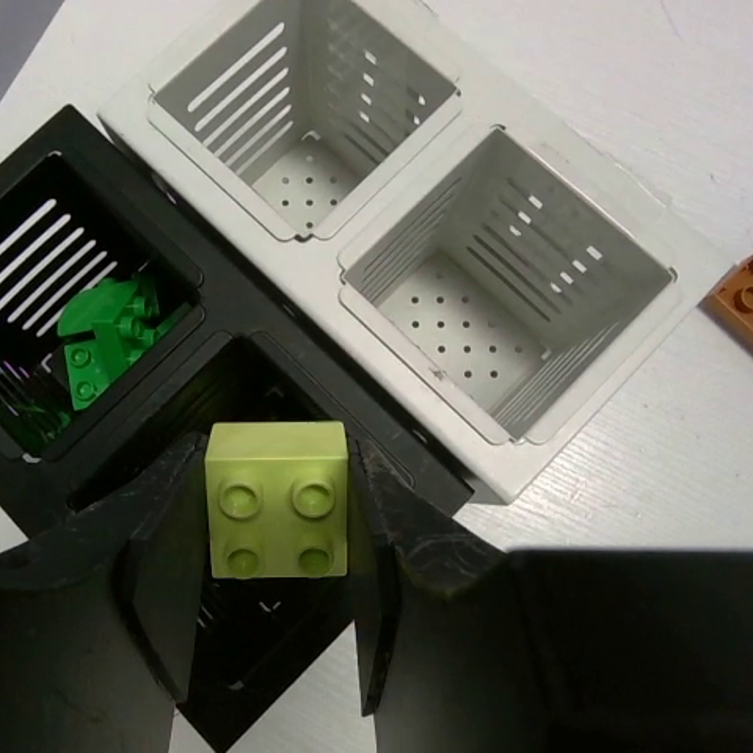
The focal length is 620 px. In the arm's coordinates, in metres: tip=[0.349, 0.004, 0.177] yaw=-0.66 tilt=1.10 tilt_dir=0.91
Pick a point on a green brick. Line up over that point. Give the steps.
Green brick: at (276, 477)
Going straight down, the gripper lands at: (279, 451)
Gap right in the image: about 0.000 m
Gap up in the image: about -0.006 m
Image right, in the arm's axes = (cos(yaw), sin(yaw)) = (cos(-0.66), sin(-0.66)) = (0.790, -0.613)
Image up, in the arm's axes = (-sin(yaw), cos(yaw)) = (0.613, 0.790)
Move = gap right * image right + gap up * image up = 0.000 * (0.790, -0.613) + (-0.006) * (0.613, 0.790) = (-0.004, -0.005) m
Goal = tip + move = (0.349, 0.004) + (-0.004, -0.005) = (0.345, -0.001) m
Distance to move = sqrt((-0.004)^2 + (-0.005)^2) = 0.006 m
Lined up already (within 0.02 m)? 0.006 < 0.02, so yes
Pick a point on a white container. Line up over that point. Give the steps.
White container: at (496, 270)
Going straight down, the gripper lands at: (279, 451)
Gap right in the image: about 0.092 m
Gap up in the image: about 0.094 m
Image right, in the arm's axes = (cos(yaw), sin(yaw)) = (cos(-0.66), sin(-0.66)) = (0.790, -0.613)
Image up, in the arm's axes = (-sin(yaw), cos(yaw)) = (0.613, 0.790)
Move = gap right * image right + gap up * image up = 0.092 * (0.790, -0.613) + 0.094 * (0.613, 0.790) = (0.130, 0.018) m
Goal = tip + move = (0.349, 0.004) + (0.130, 0.018) = (0.479, 0.022) m
Distance to move = sqrt(0.130^2 + 0.018^2) = 0.131 m
Lined up already (within 0.02 m)? 0.131 >= 0.02, so no
